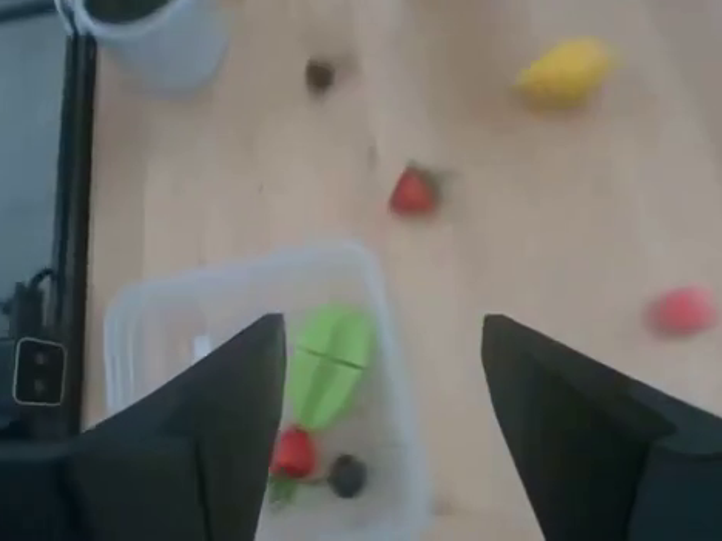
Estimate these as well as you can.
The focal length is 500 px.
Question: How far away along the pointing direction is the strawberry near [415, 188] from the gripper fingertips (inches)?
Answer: 10.0 in.

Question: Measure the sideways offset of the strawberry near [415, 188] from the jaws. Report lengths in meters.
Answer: Right 0.042 m.

